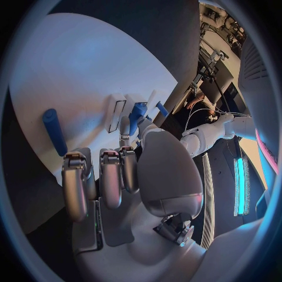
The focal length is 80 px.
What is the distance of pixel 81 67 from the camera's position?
0.047 metres

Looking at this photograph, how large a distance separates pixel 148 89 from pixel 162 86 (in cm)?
6.0

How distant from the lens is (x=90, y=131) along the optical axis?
11.0cm

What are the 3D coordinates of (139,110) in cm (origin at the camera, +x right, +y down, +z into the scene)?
(0.1, -4.0, 12.5)

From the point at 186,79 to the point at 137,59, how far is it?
398 millimetres

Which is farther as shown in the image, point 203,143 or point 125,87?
point 203,143

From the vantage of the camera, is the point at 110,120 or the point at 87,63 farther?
the point at 110,120

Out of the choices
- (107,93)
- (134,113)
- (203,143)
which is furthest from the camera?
(203,143)

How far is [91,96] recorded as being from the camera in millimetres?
76

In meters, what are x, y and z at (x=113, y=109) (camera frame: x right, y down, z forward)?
(-0.035, -0.035, 0.103)

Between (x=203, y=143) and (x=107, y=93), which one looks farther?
(x=203, y=143)

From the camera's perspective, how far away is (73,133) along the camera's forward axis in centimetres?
8.5

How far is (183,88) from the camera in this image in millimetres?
410

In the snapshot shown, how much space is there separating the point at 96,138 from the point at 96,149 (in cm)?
3.2

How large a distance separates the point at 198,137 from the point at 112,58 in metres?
0.386

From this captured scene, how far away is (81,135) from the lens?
0.099 meters

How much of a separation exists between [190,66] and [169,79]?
19.0cm

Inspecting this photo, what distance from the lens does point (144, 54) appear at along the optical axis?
85mm

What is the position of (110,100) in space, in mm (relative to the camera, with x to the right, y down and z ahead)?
(-39, -45, 101)

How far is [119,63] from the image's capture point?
2.84 inches

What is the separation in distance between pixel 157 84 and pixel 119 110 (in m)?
0.114

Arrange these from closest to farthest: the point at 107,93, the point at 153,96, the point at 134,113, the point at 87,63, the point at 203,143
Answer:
1. the point at 87,63
2. the point at 107,93
3. the point at 134,113
4. the point at 153,96
5. the point at 203,143

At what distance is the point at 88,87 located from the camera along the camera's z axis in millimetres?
67
